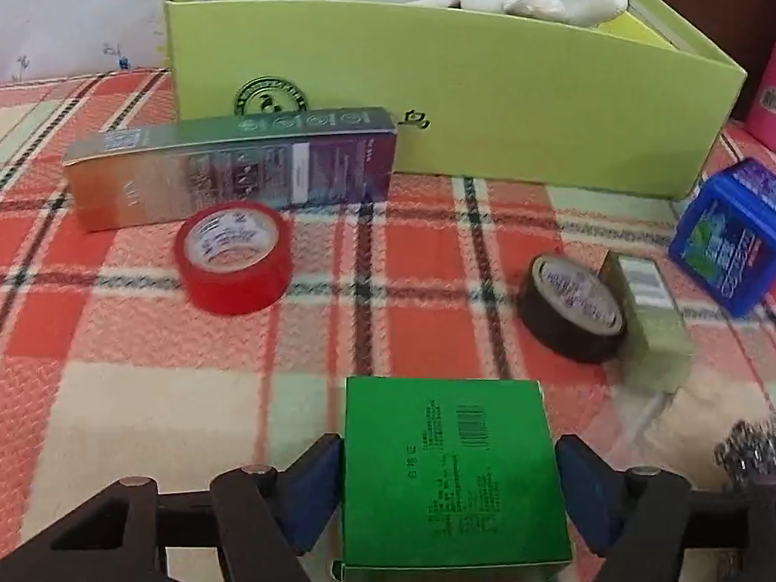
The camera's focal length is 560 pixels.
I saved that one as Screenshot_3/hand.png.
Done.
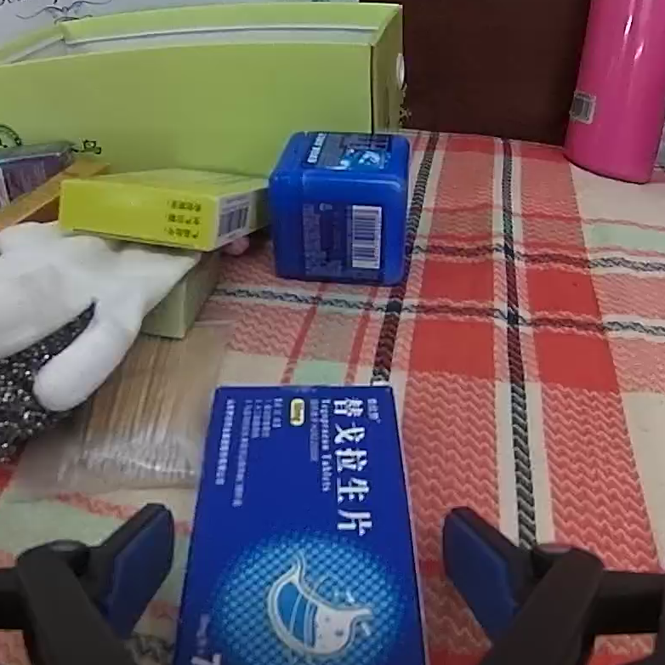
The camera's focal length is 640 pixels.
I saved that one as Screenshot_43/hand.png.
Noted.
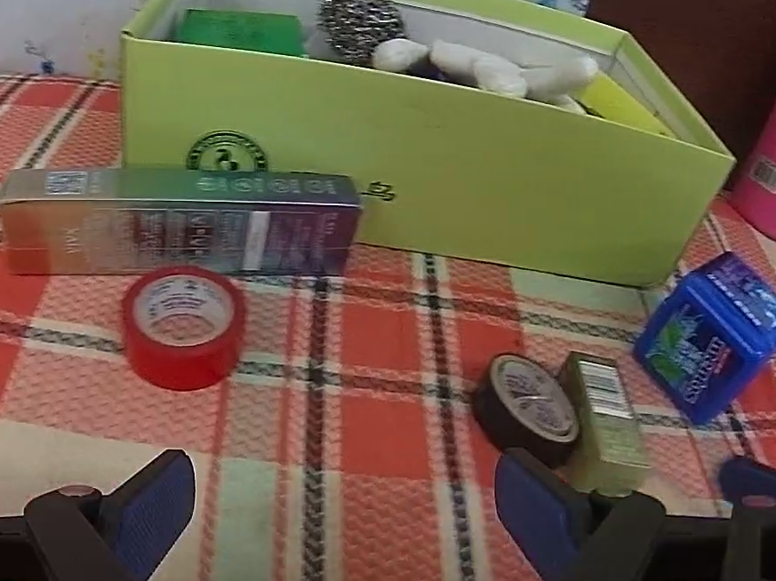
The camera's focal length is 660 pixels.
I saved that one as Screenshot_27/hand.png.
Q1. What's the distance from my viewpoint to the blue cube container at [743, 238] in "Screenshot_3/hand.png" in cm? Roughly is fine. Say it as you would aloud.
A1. twenty-three centimetres

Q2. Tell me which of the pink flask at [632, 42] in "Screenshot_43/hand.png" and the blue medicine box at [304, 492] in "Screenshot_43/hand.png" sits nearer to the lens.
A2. the blue medicine box

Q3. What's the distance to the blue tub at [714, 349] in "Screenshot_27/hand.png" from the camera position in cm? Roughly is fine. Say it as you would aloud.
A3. twenty-five centimetres

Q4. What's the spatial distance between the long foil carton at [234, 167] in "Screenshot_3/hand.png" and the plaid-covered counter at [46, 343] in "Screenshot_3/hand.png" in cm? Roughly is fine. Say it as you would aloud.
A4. eleven centimetres

